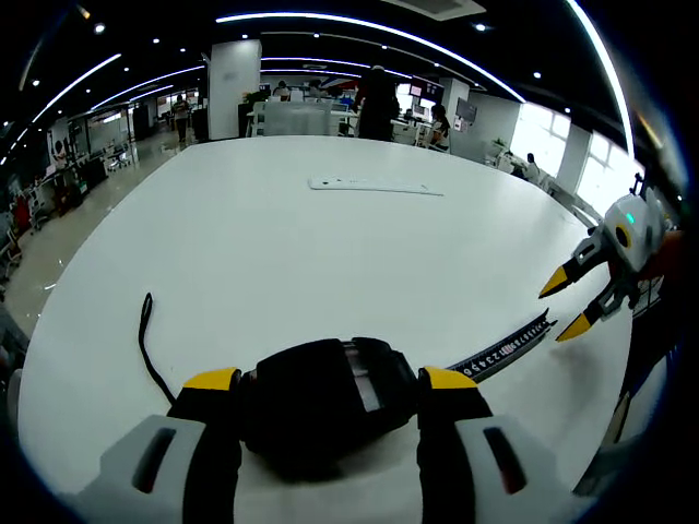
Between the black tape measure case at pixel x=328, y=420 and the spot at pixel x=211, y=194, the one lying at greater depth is the spot at pixel x=211, y=194.
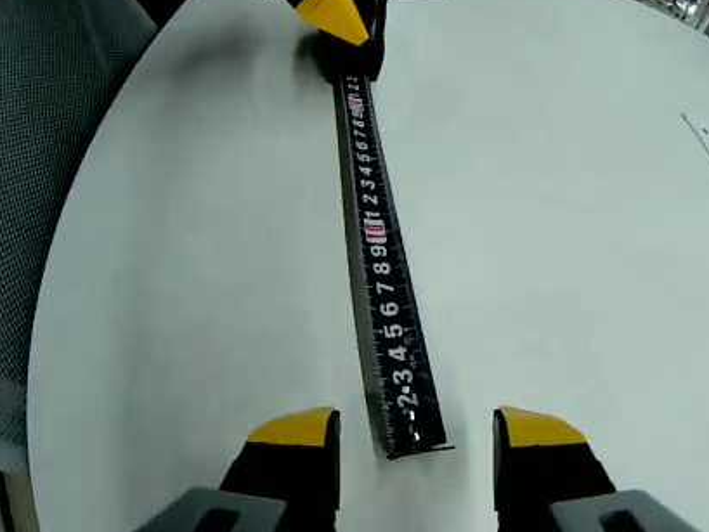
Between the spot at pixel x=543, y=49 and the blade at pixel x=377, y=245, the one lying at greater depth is the spot at pixel x=543, y=49.
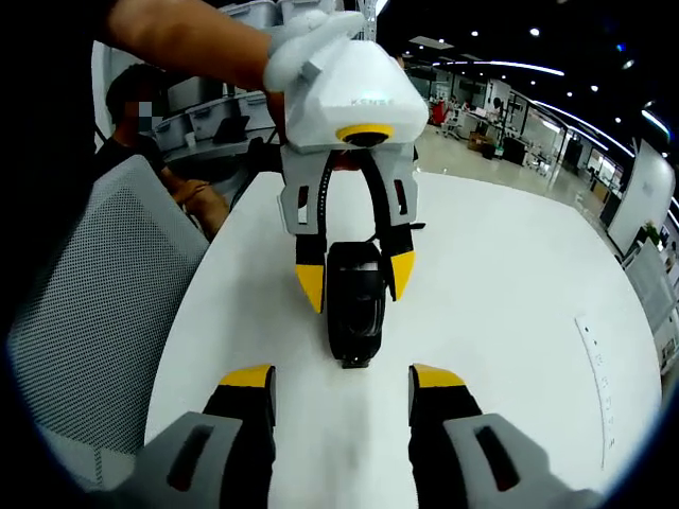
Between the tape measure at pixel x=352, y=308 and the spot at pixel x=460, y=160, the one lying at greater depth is the spot at pixel x=460, y=160.
